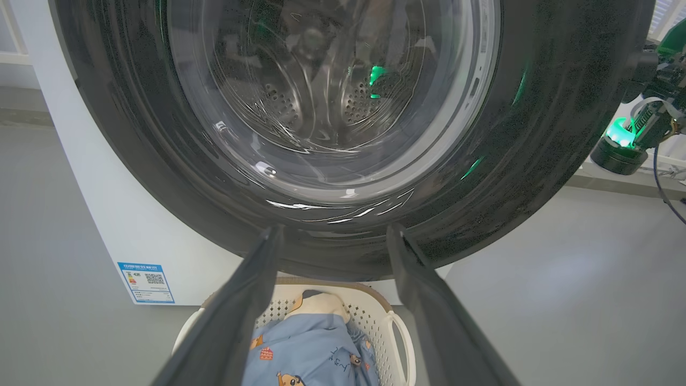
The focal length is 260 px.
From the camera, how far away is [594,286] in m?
0.714

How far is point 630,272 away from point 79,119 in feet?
4.435

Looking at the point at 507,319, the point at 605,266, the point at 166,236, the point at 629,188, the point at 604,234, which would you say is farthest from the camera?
the point at 629,188

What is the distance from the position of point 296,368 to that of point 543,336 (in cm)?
54.4

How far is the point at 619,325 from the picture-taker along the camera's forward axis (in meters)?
0.612

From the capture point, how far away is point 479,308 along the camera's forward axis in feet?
1.941

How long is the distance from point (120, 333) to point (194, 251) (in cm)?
21.5

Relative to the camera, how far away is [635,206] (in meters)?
1.217

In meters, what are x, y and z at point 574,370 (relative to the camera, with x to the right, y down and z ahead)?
(0.463, 0.360, 0.500)

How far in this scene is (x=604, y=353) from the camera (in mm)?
542

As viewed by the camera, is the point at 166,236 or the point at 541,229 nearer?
the point at 166,236

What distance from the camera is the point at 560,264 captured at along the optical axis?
77.4cm

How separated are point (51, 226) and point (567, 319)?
1238 mm

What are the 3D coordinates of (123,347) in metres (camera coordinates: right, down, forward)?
(-0.357, 0.257, 0.413)

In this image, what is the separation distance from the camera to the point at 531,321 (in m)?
0.584

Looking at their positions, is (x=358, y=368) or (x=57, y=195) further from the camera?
(x=57, y=195)

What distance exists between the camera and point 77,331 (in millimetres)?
417

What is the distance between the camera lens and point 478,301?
61.0cm

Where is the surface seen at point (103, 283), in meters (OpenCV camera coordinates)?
(-0.467, 0.183, 0.497)

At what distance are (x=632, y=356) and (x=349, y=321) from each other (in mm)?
660

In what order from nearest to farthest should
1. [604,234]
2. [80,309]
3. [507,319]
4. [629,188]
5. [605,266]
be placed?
[80,309] → [507,319] → [605,266] → [604,234] → [629,188]

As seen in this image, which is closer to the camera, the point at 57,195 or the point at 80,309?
the point at 80,309

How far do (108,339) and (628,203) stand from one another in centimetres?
198.1
